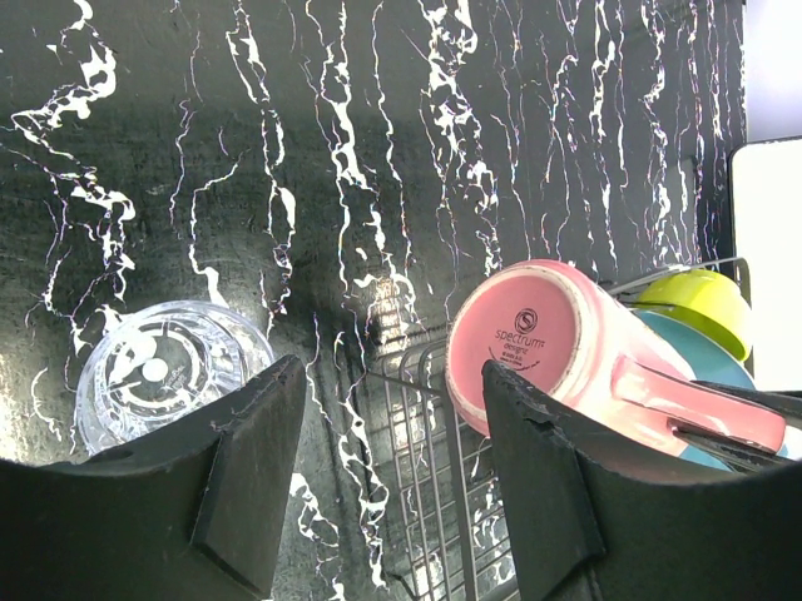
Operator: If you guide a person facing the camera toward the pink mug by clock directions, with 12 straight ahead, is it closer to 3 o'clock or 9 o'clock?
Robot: 9 o'clock
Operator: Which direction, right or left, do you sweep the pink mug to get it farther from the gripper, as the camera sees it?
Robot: right
